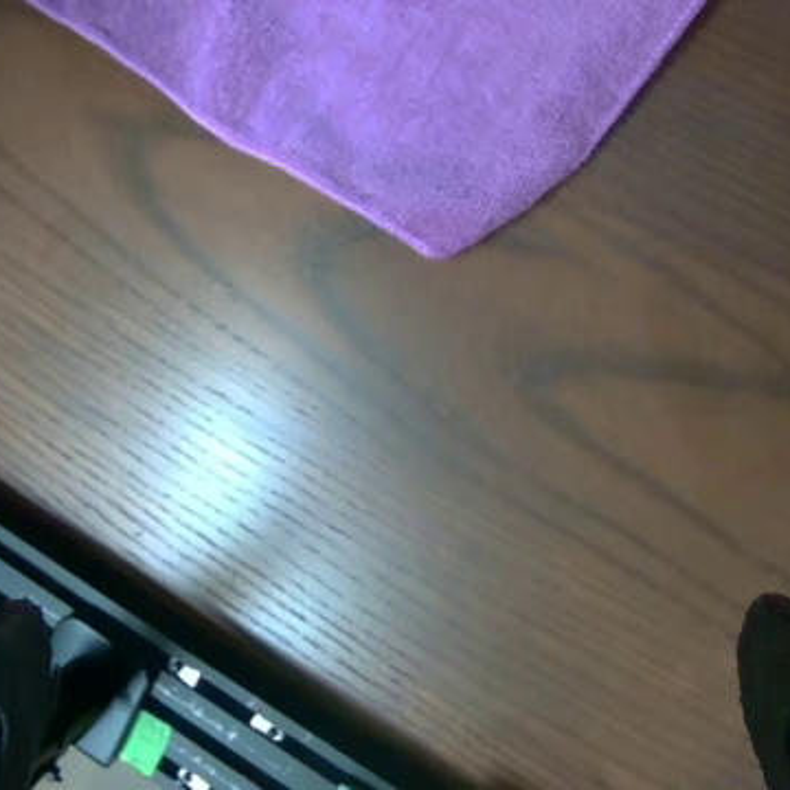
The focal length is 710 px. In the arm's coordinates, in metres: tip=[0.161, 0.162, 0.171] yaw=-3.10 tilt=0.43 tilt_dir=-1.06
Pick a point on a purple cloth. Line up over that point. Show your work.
Purple cloth: pixel (431, 106)
Going straight down, the gripper lands at: (483, 463)
Offset right in the picture ≈ -0.021 m
Offset up in the picture ≈ 0.136 m
Picture right, in the arm's axes = (cos(yaw), sin(yaw)) = (cos(-3.10), sin(-3.10)) = (-0.999, -0.042)
Picture up, in the arm's axes = (-sin(yaw), cos(yaw)) = (0.042, -0.999)
Move = offset right × picture right + offset up × picture up = -0.021 × (-0.999, -0.042) + 0.136 × (0.042, -0.999) = (0.027, -0.135) m
New position = tip + move = (0.161, 0.162) + (0.027, -0.135) = (0.188, 0.027) m
Distance to move = √(0.027² + (-0.135)²) = 0.138 m
Already lined up (within 0.02 m)? 0.138 ≥ 0.02, so no
